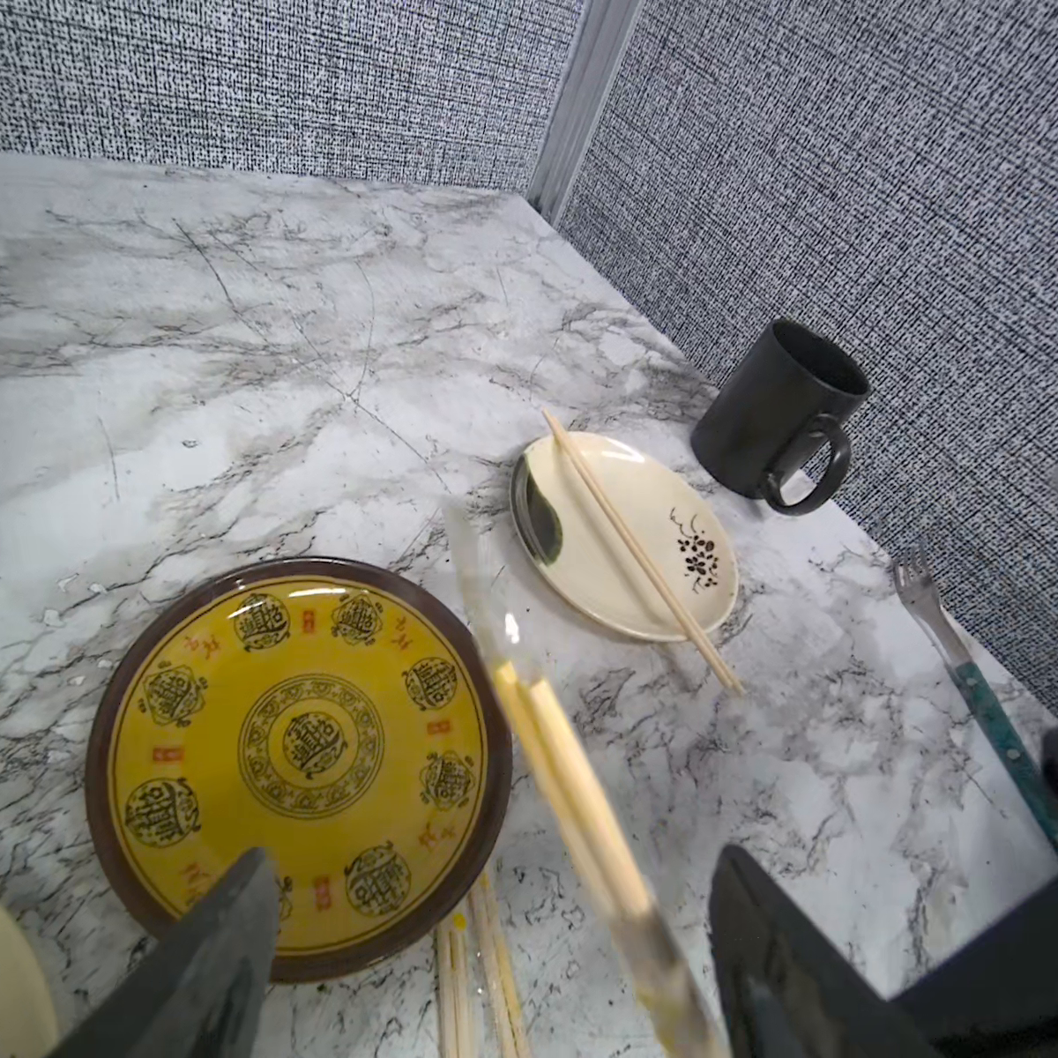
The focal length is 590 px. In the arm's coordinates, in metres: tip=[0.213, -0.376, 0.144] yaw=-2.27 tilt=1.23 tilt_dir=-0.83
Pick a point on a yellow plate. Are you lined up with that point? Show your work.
Yellow plate: pixel (301, 729)
Going straight down, the gripper lands at: (340, 989)
Offset right in the picture ≈ -0.027 m
Offset up in the picture ≈ 0.075 m
Picture right, in the arm's axes = (cos(yaw), sin(yaw)) = (cos(-2.27), sin(-2.27)) = (-0.644, -0.765)
Picture up, in the arm's axes = (-sin(yaw), cos(yaw)) = (0.765, -0.644)
Move = offset right × picture right + offset up × picture up = -0.027 × (-0.644, -0.765) + 0.075 × (0.765, -0.644) = (0.075, -0.028) m
Goal = tip + move = (0.213, -0.376) + (0.075, -0.028) = (0.288, -0.404) m
Length of the move = √(0.075² + (-0.028)²) = 0.080 m
Lined up (within 0.02 m)? 0.080 ≥ 0.02, so no
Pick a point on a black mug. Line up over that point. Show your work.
Black mug: pixel (789, 398)
Going straight down, the gripper lands at: (340, 989)
Offset right in the picture ≈ 0.233 m
Offset up in the picture ≈ 0.298 m
Picture right, in the arm's axes = (cos(yaw), sin(yaw)) = (cos(-2.27), sin(-2.27)) = (-0.644, -0.765)
Picture up, in the arm's axes = (-sin(yaw), cos(yaw)) = (0.765, -0.644)
Move = offset right × picture right + offset up × picture up = 0.233 × (-0.644, -0.765) + 0.298 × (0.765, -0.644) = (0.078, -0.370) m
Goal = tip + move = (0.213, -0.376) + (0.078, -0.370) = (0.291, -0.746) m
Length of the move = √(0.078² + (-0.370)²) = 0.378 m
Lined up to begin with (within 0.02 m)? 0.378 ≥ 0.02, so no
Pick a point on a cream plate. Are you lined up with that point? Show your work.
Cream plate: pixel (583, 560)
Going straight down, the gripper lands at: (340, 989)
Offset right in the picture ≈ 0.105 m
Offset up in the picture ≈ 0.188 m
Picture right, in the arm's axes = (cos(yaw), sin(yaw)) = (cos(-2.27), sin(-2.27)) = (-0.644, -0.765)
Picture up, in the arm's axes = (-sin(yaw), cos(yaw)) = (0.765, -0.644)
Move = offset right × picture right + offset up × picture up = 0.105 × (-0.644, -0.765) + 0.188 × (0.765, -0.644) = (0.076, -0.201) m
Goal = tip + move = (0.213, -0.376) + (0.076, -0.201) = (0.289, -0.577) m
Length of the move = √(0.076² + (-0.201)²) = 0.215 m
Lined up (within 0.02 m)? 0.215 ≥ 0.02, so no
